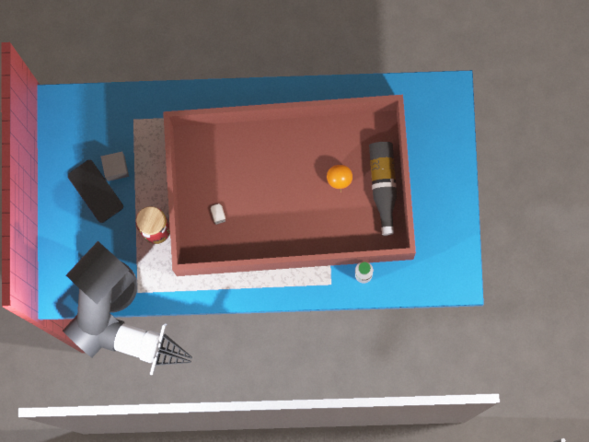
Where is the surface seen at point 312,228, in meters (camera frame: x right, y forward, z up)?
(0.045, 4.302, -0.020)

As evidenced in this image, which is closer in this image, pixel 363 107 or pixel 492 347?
pixel 363 107

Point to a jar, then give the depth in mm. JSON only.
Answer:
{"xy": [153, 225], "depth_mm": 4162}

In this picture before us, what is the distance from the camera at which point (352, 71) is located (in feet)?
17.373

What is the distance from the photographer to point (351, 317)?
16.964 ft

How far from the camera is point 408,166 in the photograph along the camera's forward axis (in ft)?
13.791

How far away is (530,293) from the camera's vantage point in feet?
16.963

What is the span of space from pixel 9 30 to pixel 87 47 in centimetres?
25.4

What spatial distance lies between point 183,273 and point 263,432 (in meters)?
1.035

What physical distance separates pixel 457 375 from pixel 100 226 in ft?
4.456

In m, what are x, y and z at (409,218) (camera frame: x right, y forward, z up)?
(0.282, 4.182, 0.006)

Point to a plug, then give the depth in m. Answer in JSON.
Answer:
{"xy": [217, 214], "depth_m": 4.305}

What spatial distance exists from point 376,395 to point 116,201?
1.218 meters

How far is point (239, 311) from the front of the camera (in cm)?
427.5

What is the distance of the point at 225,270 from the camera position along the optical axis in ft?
13.911

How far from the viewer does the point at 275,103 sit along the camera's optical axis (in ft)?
14.305

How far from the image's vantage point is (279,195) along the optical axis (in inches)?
169.99

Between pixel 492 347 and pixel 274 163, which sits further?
pixel 492 347
